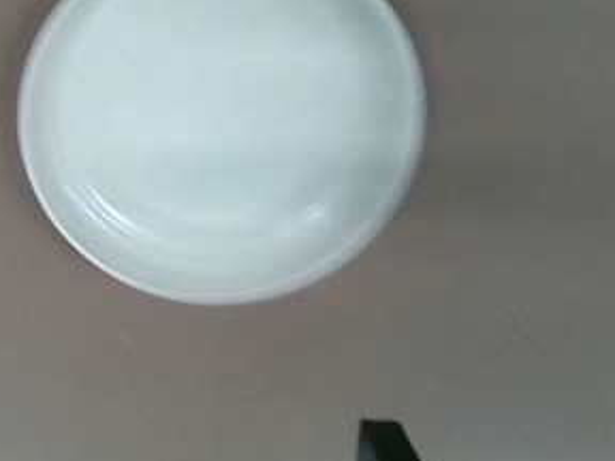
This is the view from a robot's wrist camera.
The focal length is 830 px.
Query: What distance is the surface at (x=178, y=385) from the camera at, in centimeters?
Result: approx. 50.8 cm
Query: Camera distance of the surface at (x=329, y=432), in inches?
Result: approx. 21.4 in
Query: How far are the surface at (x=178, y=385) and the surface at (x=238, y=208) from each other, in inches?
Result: approx. 5.0 in
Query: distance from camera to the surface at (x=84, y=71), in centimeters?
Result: approx. 39.4 cm
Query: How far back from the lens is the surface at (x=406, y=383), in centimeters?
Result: approx. 53.4 cm
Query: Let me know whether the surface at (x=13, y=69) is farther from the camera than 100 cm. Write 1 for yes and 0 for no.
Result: 0
